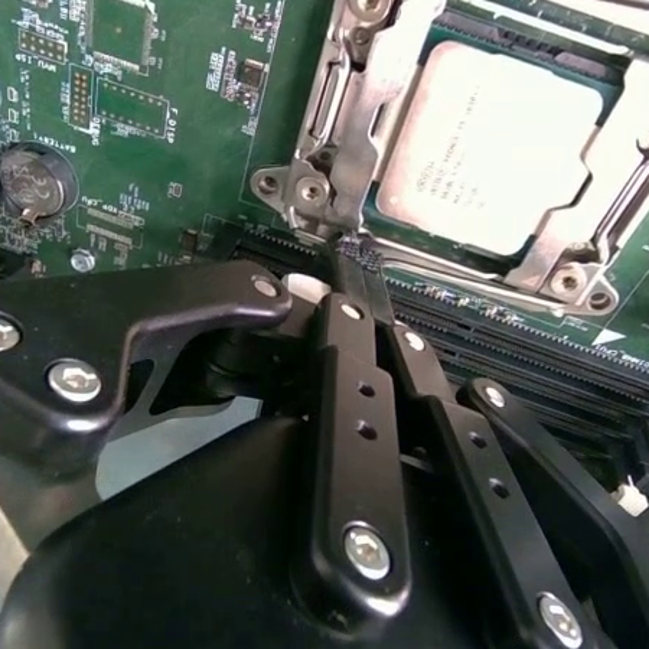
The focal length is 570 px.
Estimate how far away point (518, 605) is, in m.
0.066
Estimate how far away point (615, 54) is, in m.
0.117
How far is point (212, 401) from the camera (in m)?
0.120
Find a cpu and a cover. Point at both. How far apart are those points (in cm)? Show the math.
Cpu: pixel (492, 142), depth: about 12.8 cm
Cover: pixel (593, 238), depth: about 14.0 cm
Offset in the image plane: about 3.5 cm
Depth offset = 14.0 - 12.8 = 1.2 cm
Total distance = sqrt(offset in the image plane^2 + depth offset^2) = sqrt(3.5^2 + 1.2^2) = 3.7 cm
